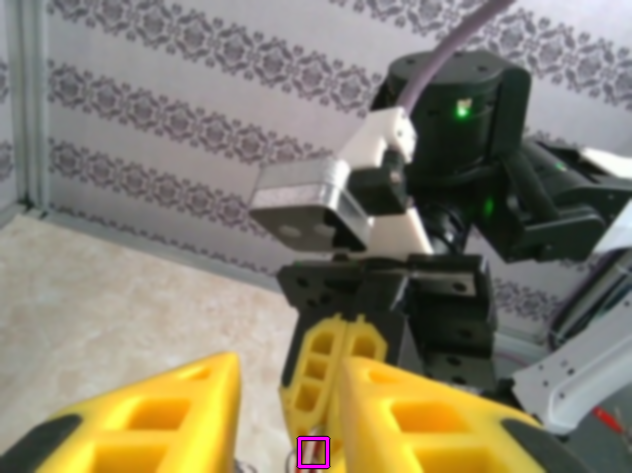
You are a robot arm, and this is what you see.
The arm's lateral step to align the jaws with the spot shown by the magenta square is 0.9 cm to the right.
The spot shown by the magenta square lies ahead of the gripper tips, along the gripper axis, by 3.2 cm.
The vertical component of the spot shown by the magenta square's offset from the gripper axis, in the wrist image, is 7.4 cm down.
